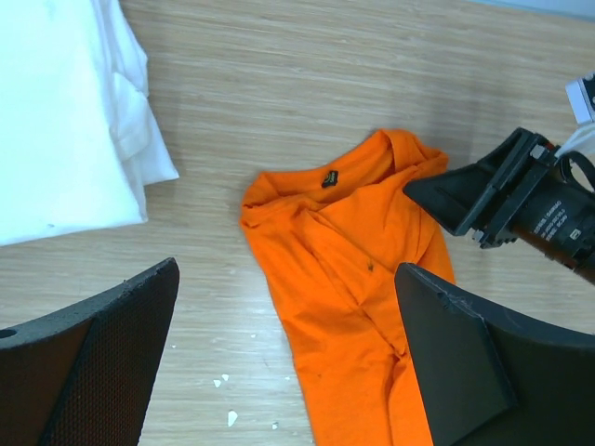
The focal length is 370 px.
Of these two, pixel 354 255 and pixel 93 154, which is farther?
pixel 354 255

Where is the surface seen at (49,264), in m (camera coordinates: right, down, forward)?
(-0.245, 0.039, 0.355)

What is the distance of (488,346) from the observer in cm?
8.1

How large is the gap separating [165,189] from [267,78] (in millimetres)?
156

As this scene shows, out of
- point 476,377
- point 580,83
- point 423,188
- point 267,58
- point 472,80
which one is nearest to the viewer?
point 476,377

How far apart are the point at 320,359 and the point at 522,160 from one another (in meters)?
0.268

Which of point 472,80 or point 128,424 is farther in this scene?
point 472,80

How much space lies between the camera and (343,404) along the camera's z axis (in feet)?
1.294

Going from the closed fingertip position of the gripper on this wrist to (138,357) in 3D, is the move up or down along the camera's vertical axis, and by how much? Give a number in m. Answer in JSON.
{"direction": "down", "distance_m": 0.022}

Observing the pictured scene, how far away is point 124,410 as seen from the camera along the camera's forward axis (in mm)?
101

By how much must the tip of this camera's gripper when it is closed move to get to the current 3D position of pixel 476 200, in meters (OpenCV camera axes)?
(0.155, -0.039, 0.161)

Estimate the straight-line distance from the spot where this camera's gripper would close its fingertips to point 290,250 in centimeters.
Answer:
22.8

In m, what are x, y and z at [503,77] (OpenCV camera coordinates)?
(0.238, -0.171, 0.419)

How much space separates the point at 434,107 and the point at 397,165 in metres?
0.083

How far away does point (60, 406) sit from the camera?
0.239 feet

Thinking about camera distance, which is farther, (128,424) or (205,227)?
(205,227)

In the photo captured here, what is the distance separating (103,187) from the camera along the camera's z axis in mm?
290

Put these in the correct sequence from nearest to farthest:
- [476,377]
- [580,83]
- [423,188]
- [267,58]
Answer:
[476,377], [580,83], [423,188], [267,58]

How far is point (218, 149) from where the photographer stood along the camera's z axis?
37.5 centimetres

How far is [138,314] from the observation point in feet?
0.359

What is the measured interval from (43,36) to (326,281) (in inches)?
12.43

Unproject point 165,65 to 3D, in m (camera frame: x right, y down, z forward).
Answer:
(-0.135, -0.161, 0.365)

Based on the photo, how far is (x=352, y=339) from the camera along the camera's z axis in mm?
393

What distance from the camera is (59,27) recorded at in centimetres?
26.3

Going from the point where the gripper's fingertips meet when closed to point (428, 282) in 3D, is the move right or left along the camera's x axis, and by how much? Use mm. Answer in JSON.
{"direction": "right", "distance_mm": 45}

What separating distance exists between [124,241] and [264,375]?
0.202m
